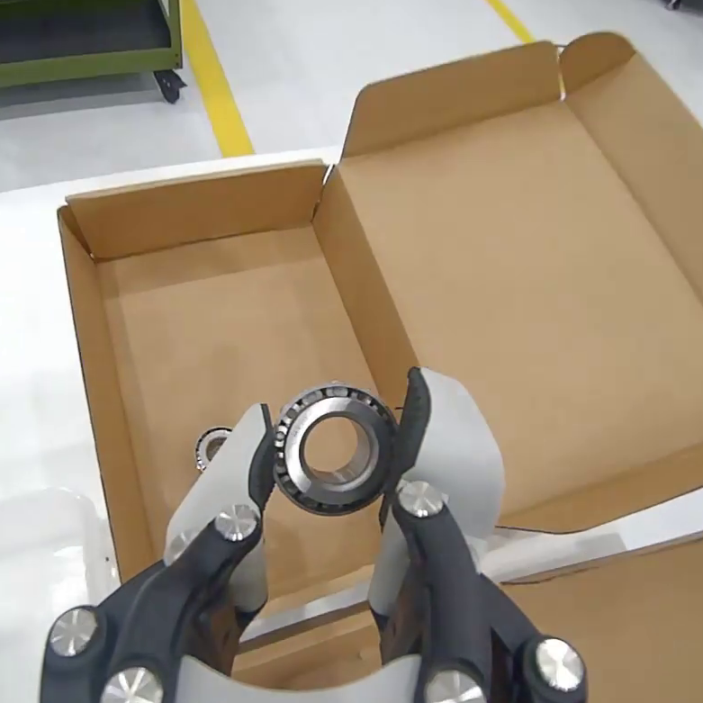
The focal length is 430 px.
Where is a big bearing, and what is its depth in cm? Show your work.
Location: (336, 497)
Edges: (336, 383), (336, 516)
Span in pixels = 516 - 383 = 133 px
Real span ≈ 3.7 cm
Distance from the camera = focal length × real span / span in pixels = 430 × 3.7 / 133 = 12.0 cm
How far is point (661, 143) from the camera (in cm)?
30.0
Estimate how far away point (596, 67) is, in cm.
32.3
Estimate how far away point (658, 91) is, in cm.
30.3
